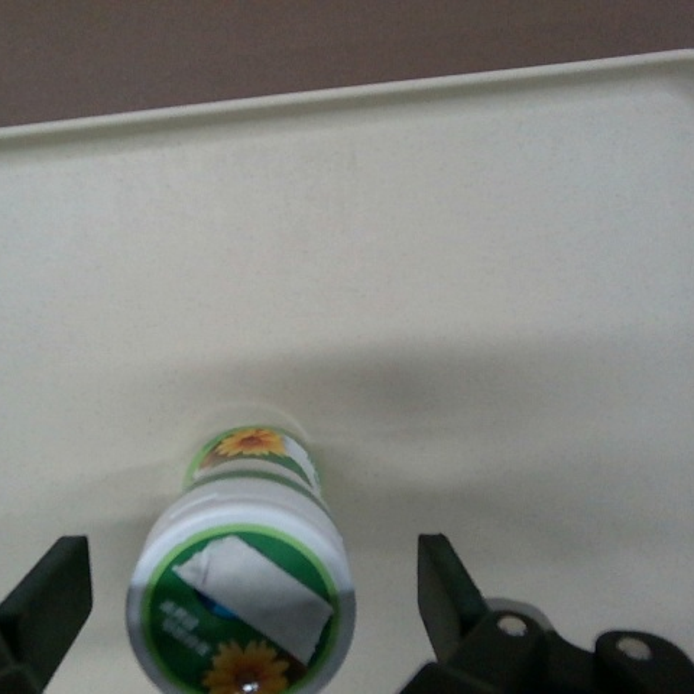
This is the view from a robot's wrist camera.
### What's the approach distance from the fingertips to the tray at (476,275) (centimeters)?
6.2

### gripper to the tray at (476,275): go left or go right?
right

